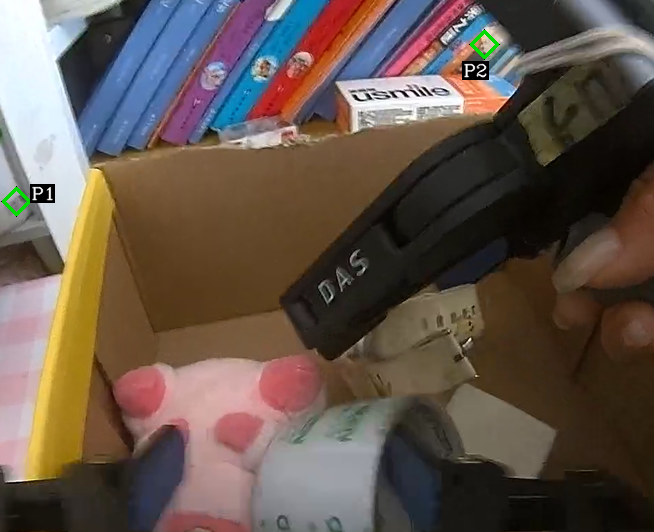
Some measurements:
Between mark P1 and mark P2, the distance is 0.42 m.
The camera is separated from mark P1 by 0.39 m.
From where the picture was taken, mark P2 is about 0.41 m away.
